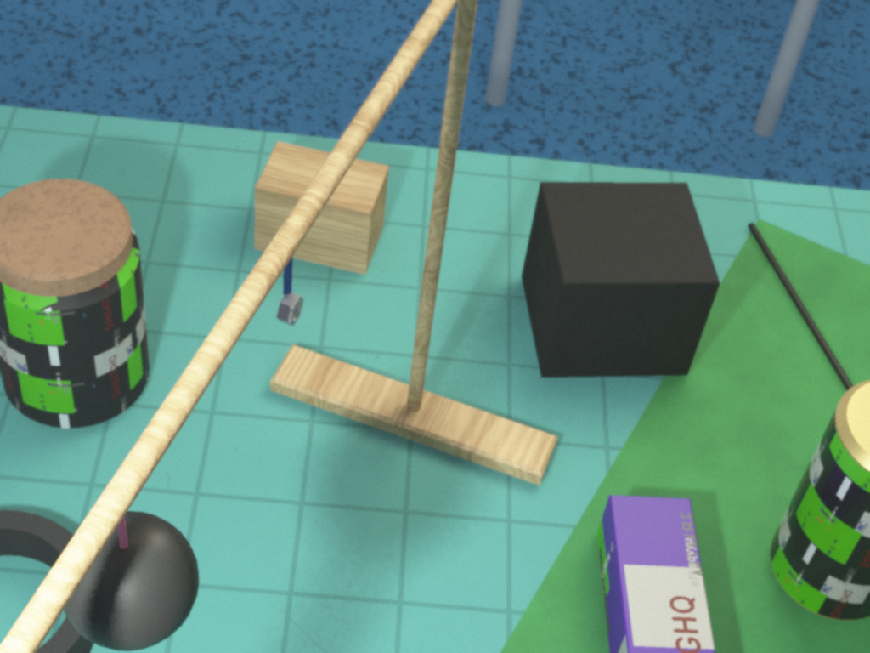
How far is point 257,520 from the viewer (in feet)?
2.385

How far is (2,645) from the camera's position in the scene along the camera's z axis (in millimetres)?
336

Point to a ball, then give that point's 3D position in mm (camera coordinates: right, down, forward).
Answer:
[137, 587], at (-82, 72, 385)

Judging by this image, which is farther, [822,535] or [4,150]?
[4,150]

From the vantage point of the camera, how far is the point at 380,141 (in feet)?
6.120

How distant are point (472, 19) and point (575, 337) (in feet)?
0.828

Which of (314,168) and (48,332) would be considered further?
(314,168)

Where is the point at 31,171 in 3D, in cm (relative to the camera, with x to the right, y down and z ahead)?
(-25.7, -9.9, 88.9)

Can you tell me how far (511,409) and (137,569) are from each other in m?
0.427

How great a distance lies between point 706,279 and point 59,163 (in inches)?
16.49

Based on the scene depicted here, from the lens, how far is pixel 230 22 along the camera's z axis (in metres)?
2.012

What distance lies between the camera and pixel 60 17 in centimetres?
198.1

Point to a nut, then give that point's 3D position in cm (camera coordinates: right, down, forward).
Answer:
(290,309), at (-4.8, -0.6, 45.8)

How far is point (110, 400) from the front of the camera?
0.744 m

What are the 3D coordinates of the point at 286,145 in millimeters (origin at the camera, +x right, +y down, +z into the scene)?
(-90, -110, 849)

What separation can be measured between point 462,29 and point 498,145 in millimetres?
1307

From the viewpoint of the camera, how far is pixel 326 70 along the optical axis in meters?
1.957

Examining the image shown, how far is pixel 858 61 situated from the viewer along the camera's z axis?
2.095 m

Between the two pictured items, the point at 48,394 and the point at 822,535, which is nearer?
the point at 822,535
